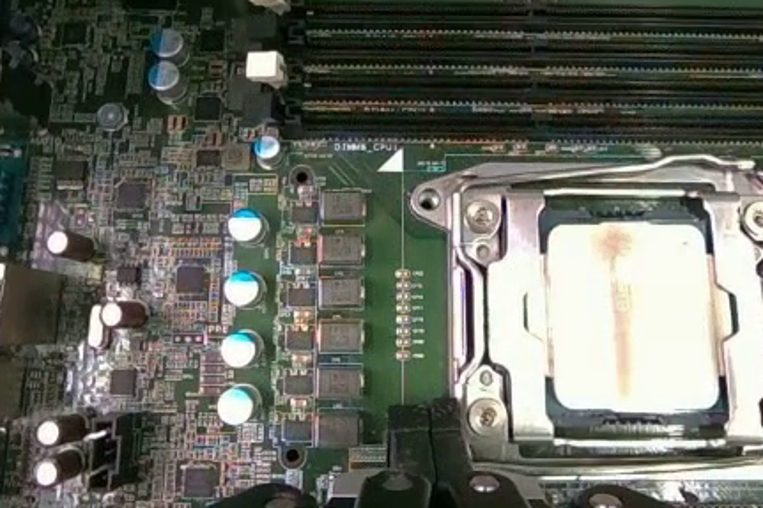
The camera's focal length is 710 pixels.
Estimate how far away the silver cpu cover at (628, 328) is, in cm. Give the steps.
True span ≈ 7.3 cm
Opposite edges: (622, 165), (634, 476)
Span in the image = √((634 - 622)² + (476 - 165)²) = 311 px
Depth = focal length · true span / span in the image = 710 · 7.3 / 311 = 16.7 cm
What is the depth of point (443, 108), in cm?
18.2
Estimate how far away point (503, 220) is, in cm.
17.1
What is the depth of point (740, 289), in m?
0.17
